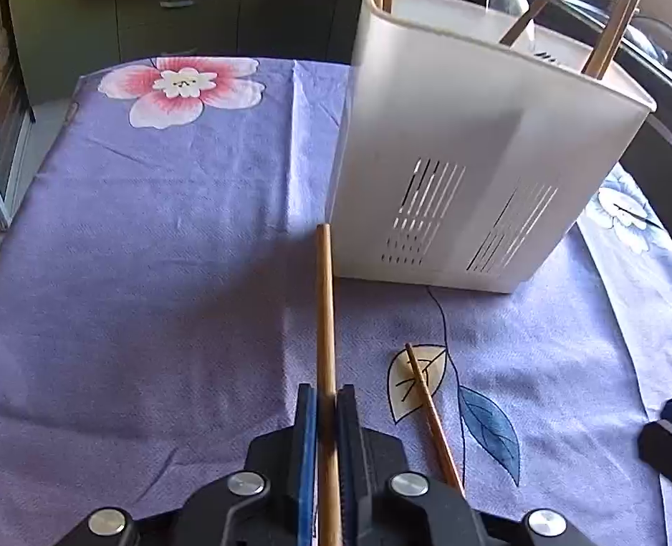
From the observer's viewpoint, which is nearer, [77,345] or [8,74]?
[77,345]

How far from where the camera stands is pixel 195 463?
18.2 cm

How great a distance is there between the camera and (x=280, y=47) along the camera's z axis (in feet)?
5.471

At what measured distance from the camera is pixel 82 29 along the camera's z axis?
123.3 centimetres

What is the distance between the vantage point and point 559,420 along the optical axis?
8.96 inches

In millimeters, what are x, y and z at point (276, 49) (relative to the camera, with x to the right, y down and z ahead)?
(-244, -937, 1671)

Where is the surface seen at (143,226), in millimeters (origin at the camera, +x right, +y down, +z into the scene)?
(-123, -31, 264)

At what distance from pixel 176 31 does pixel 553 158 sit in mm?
1669

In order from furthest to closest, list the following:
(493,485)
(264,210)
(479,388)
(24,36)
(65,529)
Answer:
(24,36)
(264,210)
(479,388)
(493,485)
(65,529)

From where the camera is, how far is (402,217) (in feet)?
0.731

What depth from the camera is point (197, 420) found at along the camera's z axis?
195 mm

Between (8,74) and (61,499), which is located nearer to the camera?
(61,499)

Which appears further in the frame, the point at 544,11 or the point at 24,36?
the point at 24,36

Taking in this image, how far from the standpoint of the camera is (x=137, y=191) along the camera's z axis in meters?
0.283

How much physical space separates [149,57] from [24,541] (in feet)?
5.721

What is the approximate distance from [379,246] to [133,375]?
14.7cm

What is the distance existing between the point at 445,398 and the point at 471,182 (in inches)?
4.46

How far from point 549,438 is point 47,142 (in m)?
1.774

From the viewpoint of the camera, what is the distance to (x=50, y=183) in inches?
10.88

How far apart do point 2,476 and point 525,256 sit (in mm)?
311

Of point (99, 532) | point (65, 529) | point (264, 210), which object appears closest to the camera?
point (99, 532)

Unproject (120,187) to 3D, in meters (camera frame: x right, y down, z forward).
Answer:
(-0.152, -0.062, 0.283)

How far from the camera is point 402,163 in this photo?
0.194m
